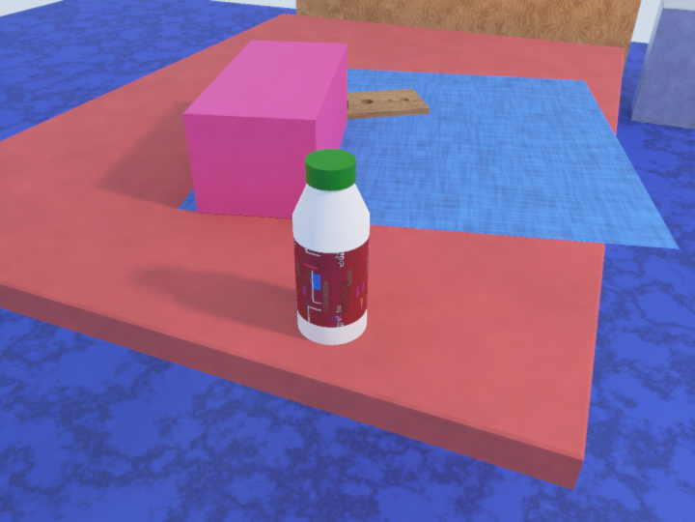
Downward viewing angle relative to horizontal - 34 deg
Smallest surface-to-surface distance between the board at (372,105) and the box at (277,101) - 0.6 centimeters
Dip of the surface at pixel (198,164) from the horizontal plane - 90 deg
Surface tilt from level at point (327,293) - 90 deg
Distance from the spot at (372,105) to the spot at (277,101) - 25.9 centimeters
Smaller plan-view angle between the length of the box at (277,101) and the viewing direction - 6 deg
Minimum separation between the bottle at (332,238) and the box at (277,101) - 11.5 centimeters
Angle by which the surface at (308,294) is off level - 90 deg
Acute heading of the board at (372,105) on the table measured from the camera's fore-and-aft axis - 79 deg
